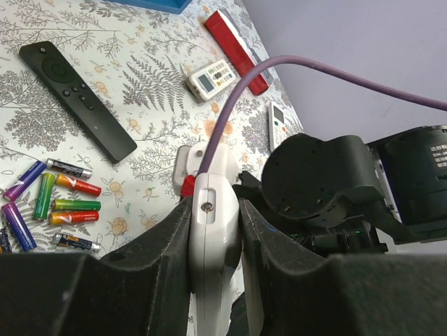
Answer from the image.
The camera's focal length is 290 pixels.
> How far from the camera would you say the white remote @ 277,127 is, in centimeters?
61.4 centimeters
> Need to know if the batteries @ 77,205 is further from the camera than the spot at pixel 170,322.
Yes
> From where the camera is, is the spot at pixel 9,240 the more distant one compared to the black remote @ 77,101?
No
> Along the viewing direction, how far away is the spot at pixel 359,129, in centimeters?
73.7 centimeters
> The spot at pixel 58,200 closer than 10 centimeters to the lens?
No
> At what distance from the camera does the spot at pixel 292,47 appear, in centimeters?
78.8 centimeters
